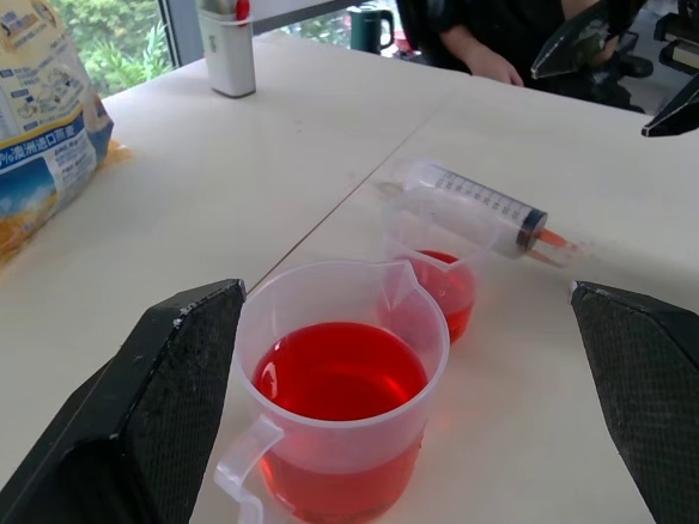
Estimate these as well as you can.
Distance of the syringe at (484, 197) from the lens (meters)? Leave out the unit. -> 0.401
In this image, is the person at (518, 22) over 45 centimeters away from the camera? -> yes
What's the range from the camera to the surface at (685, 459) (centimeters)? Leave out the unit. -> 6.5
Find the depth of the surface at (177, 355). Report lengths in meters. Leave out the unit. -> 0.070
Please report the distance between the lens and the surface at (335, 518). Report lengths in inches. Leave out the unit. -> 8.8
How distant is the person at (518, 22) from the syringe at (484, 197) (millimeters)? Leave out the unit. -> 718
